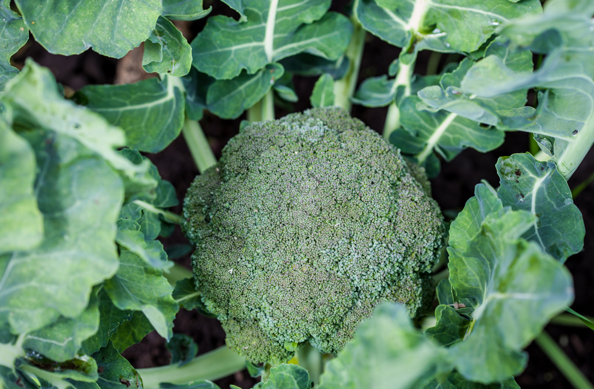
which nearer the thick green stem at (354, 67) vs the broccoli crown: The broccoli crown
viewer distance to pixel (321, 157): 34.7 cm
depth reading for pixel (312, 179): 33.9 cm
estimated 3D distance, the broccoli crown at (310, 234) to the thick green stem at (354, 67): 17.9 cm
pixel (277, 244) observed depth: 33.5 cm
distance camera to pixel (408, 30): 39.1 cm
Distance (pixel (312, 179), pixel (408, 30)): 14.2 cm
